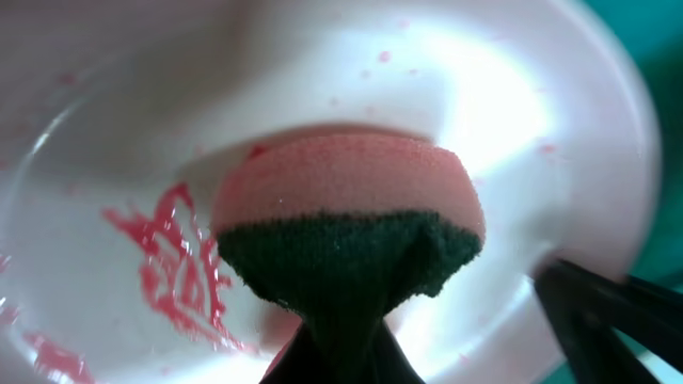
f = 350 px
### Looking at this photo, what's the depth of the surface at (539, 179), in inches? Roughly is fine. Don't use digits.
four inches

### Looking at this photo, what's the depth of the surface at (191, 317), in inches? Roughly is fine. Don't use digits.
four inches

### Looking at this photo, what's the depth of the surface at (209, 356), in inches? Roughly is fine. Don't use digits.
five inches

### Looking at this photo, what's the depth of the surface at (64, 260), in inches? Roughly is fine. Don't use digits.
three inches

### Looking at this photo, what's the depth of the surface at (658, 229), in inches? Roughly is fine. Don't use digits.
five inches

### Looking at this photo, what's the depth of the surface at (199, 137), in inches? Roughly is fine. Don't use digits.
three inches

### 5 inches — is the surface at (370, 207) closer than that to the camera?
yes

